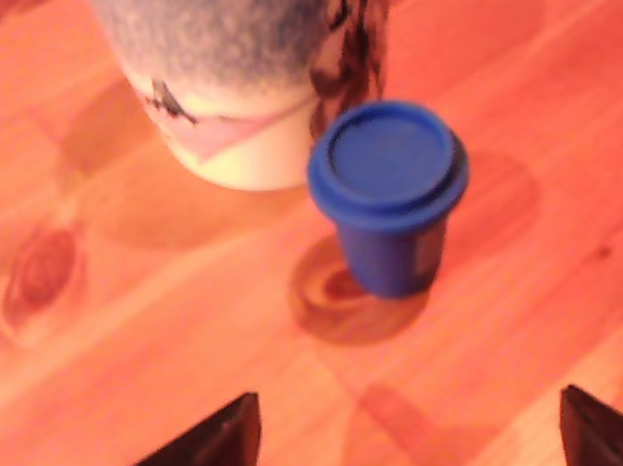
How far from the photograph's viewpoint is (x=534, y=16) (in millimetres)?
247

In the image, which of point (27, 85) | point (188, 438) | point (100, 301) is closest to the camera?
point (188, 438)

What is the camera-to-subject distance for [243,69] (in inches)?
6.80

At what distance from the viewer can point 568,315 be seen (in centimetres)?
17.4

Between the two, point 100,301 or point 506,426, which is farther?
point 100,301

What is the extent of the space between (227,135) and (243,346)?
0.185ft

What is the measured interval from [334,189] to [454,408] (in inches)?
2.33

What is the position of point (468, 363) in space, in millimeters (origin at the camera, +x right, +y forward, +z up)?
(38, 169, -32)

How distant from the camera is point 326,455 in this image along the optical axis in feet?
0.526

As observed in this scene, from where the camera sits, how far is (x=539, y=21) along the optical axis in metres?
0.246

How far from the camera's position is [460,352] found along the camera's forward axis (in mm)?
172

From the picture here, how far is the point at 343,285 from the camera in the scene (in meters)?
0.188

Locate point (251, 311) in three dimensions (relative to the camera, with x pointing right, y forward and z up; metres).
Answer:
(-0.016, 0.187, -0.021)

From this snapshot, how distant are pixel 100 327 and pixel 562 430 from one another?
0.121 meters

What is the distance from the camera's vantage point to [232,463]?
0.364ft

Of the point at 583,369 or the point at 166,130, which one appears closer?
the point at 583,369

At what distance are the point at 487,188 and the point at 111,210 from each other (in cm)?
11.0
